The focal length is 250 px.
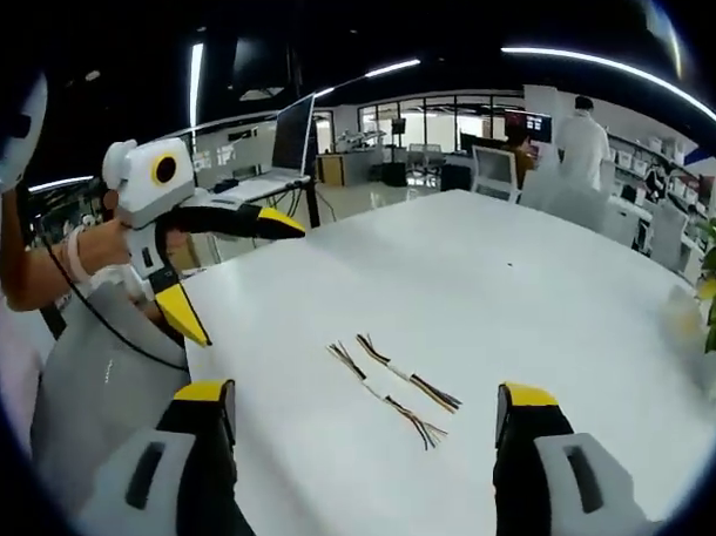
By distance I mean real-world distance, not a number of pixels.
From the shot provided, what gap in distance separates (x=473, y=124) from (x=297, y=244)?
5959 millimetres

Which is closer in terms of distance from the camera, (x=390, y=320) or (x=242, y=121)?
(x=390, y=320)

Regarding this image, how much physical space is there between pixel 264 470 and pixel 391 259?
1.435ft

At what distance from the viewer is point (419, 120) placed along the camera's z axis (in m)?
5.258

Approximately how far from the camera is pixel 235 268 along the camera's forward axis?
0.539 meters

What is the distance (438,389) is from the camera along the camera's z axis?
0.240 meters

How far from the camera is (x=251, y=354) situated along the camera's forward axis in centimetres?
30.3

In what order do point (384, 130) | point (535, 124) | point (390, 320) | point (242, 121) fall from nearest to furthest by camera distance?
point (390, 320), point (535, 124), point (242, 121), point (384, 130)

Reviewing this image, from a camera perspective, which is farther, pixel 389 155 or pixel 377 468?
pixel 389 155

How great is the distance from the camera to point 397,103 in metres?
5.184

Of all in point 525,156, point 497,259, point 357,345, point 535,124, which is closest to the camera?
point 357,345

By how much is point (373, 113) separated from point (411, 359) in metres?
6.561

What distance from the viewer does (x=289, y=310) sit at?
0.387 metres

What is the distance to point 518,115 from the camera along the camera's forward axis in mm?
2124

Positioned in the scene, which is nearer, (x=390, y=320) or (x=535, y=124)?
(x=390, y=320)

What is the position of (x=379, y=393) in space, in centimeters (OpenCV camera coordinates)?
(2.4, 13.7, 24.5)

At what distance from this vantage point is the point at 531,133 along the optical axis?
209.3 cm

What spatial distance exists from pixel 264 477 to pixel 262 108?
6.554 m

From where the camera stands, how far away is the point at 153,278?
0.143 metres

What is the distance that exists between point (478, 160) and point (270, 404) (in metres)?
2.368

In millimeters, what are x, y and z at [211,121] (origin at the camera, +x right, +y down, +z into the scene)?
(-3460, -3521, 4365)

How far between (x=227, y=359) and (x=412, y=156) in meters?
5.632

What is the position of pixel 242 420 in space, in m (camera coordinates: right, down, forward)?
(-0.128, 0.167, 0.213)
